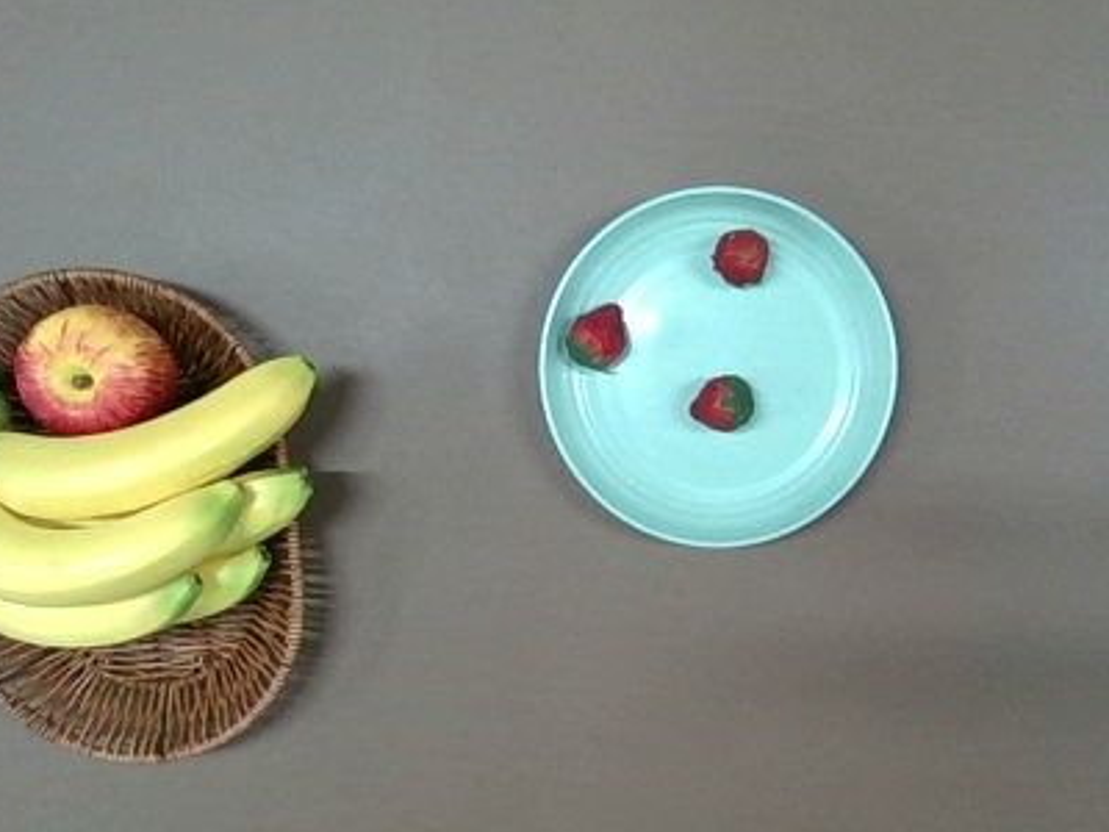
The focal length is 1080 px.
Physically, between the plate at (805, 334) and the red-yellow apple, the wider object is the plate.
In image terms, the vertical direction the plate at (805, 334) must move to reach the brown wicker basket at (170, 694) is down.
For the brown wicker basket at (170, 694) to get to the strawberry at (725, 403), it must be dragged across the image to the right.
Moving the strawberry at (725, 403) over to the red-yellow apple requires a horizontal shift in the frame to the left.
Horizontal move in the image needed to bring the red-yellow apple to the plate at (805, 334): right.
The brown wicker basket at (170, 694) is the target; the vertical direction the red-yellow apple needs to travel in the image is down.
In image terms, the vertical direction the strawberry at (725, 403) must move to reach the brown wicker basket at (170, 694) is down.
